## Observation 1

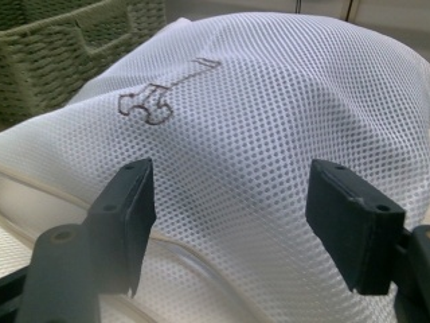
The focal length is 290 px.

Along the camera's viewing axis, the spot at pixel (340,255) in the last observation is 8.2 cm out.
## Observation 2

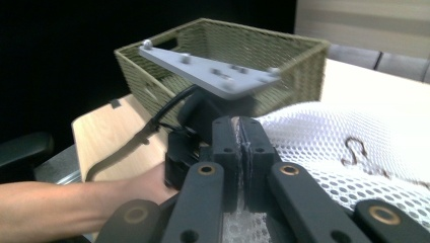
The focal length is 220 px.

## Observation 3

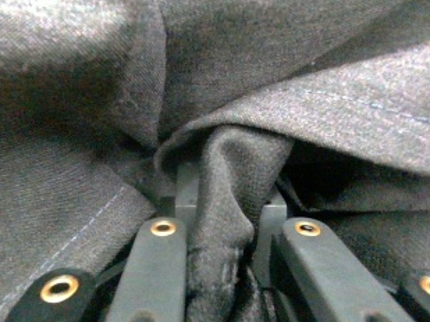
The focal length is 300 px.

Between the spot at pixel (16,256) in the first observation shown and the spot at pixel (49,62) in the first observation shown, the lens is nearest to the spot at pixel (16,256) in the first observation shown.
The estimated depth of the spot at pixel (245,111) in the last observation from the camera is 8.3 cm.
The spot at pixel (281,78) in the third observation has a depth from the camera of 8.8 cm.
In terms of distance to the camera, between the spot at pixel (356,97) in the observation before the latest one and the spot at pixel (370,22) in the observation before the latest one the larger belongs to the spot at pixel (370,22) in the observation before the latest one.
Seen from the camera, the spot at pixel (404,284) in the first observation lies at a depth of 6.8 cm.
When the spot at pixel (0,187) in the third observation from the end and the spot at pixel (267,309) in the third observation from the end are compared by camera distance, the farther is the spot at pixel (0,187) in the third observation from the end.
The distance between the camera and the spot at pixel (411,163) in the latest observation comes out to 7.7 cm.
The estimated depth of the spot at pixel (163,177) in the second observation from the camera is 16.0 cm.
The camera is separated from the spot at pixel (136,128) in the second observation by 47.0 cm.
